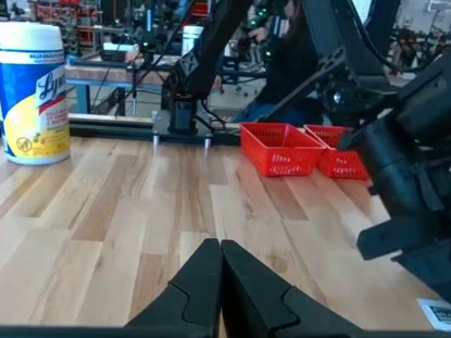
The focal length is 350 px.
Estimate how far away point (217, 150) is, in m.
0.716
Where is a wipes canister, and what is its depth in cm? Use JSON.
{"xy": [24, 44], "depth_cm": 50.1}
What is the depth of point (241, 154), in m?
0.705
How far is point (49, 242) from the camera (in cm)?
39.7
